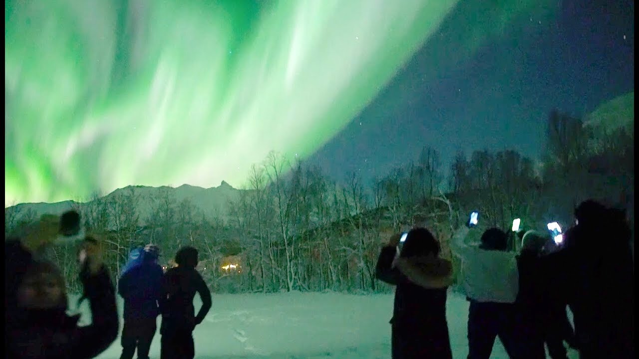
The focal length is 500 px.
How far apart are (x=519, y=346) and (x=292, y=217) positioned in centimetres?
4554

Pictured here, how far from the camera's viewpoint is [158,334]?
848 centimetres

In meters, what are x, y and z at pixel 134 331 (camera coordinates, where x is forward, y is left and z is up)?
(5.09, 1.90, -1.56)

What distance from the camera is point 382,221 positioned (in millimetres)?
48969

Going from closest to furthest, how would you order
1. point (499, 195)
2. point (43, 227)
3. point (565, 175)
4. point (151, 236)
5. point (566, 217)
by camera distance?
1. point (43, 227)
2. point (566, 217)
3. point (565, 175)
4. point (499, 195)
5. point (151, 236)

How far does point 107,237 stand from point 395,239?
147 ft

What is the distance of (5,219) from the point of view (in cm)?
215

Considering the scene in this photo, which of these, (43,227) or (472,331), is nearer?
(43,227)

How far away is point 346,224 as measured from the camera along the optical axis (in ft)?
165

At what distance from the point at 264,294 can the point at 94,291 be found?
82.2 ft

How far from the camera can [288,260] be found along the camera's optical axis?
44.0 meters

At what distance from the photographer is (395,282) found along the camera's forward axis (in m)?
4.00

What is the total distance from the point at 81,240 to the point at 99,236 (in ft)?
3.63

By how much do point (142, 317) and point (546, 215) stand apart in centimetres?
635

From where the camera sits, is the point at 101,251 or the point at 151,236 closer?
the point at 101,251

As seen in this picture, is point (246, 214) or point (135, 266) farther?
point (246, 214)

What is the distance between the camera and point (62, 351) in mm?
1719

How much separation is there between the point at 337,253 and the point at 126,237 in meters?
21.9

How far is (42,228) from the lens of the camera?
1.84 metres

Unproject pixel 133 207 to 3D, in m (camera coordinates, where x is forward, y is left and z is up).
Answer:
(53.81, 20.19, -3.00)

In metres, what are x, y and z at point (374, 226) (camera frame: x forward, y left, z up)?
(48.50, -5.33, -4.55)

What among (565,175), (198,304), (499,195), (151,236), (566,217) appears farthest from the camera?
(151,236)

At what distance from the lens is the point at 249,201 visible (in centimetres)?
4922
